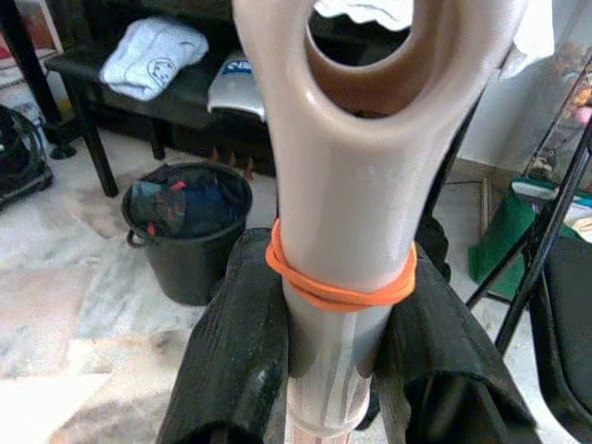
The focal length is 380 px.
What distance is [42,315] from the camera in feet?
3.08

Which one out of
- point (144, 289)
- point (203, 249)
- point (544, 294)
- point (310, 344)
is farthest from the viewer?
point (144, 289)

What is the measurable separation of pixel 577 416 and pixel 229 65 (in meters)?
0.88

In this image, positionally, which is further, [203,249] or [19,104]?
[19,104]

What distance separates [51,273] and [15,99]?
2.295ft

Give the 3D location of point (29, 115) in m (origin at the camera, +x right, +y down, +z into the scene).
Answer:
(-0.986, -0.383, 1.357)

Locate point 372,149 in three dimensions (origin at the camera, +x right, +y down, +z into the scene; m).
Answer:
(0.010, -0.010, 0.055)

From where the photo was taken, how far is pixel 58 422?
2.534 ft

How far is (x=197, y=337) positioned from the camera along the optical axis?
65mm

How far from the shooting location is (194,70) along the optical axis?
0.92 metres

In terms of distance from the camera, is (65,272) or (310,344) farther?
(65,272)

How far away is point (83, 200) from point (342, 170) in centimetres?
140.6

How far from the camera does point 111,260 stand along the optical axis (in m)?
1.08

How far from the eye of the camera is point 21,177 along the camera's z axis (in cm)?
117.7

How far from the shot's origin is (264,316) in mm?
65

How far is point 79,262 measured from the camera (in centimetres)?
106.5

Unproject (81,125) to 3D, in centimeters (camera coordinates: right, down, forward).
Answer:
(-64.0, -27.9, 109.3)

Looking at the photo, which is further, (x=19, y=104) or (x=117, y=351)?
(x=19, y=104)

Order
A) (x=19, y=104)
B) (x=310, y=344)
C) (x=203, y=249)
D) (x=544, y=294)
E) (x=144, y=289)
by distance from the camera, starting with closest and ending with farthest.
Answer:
1. (x=310, y=344)
2. (x=544, y=294)
3. (x=203, y=249)
4. (x=144, y=289)
5. (x=19, y=104)

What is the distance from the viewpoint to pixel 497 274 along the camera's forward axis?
29.50 inches

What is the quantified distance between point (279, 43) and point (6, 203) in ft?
4.83

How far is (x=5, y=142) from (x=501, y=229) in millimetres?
1454

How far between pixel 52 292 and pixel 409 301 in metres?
1.16
